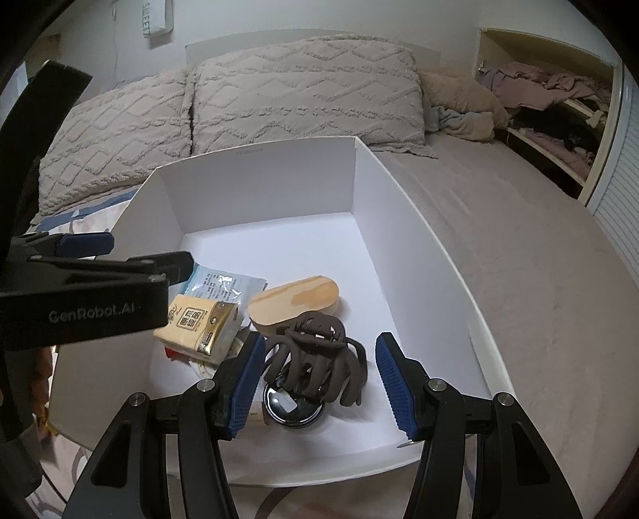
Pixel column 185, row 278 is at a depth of 13 centimetres.
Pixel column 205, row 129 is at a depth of 52 centimetres.
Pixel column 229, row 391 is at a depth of 7 centimetres.
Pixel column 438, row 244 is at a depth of 14 centimetres.
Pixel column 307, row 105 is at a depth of 51 centimetres.
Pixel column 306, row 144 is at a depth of 26 centimetres.
